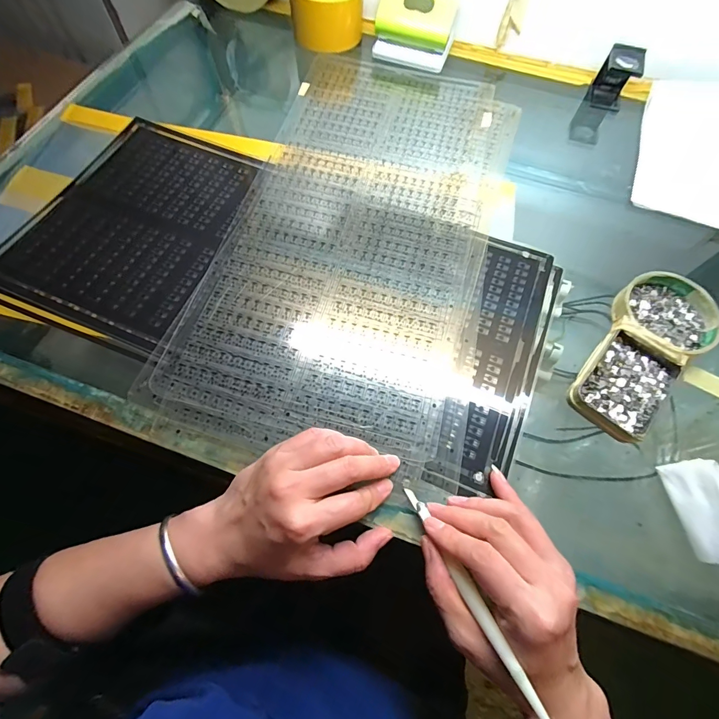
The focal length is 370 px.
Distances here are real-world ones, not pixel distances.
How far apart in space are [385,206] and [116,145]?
1.051 feet

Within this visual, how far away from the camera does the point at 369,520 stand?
27.6 cm

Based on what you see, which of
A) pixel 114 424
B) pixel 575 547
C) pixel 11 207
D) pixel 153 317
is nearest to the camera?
pixel 114 424

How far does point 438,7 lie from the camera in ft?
1.547

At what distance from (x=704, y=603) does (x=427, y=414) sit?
0.414 meters

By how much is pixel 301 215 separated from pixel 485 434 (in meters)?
0.283

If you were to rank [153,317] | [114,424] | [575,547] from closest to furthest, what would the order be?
[114,424] → [153,317] → [575,547]

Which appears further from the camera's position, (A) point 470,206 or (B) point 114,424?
(A) point 470,206

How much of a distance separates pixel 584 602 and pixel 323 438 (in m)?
0.217

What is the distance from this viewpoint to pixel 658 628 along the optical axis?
25.6cm

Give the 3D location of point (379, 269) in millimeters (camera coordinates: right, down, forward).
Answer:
(20, -88, 364)

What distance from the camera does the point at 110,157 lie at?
0.422 metres

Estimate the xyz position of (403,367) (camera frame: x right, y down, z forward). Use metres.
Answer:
(0.038, 0.007, 0.320)

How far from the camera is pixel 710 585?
16.36 inches

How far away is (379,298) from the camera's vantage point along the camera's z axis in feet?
1.147

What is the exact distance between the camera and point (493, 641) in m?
0.215

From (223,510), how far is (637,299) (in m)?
0.408

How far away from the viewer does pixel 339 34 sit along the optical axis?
508mm

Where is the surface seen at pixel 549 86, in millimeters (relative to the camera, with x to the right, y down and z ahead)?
(285, -410, 557)

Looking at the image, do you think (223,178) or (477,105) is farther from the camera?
(477,105)

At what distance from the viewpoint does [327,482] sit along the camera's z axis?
0.243m

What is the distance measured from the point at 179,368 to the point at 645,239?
2.416ft

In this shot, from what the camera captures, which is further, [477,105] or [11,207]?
[477,105]
